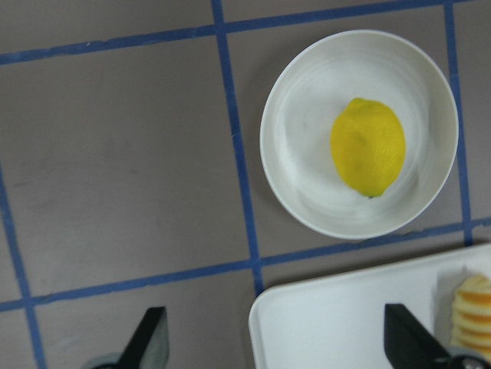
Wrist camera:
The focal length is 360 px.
need width of the bowl
Answer in centimetres. Answer in JSON. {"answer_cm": 19.6}
Tell me the distance from the viewpoint to the bowl. Answer in centimetres. Answer in JSON. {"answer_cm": 35.7}
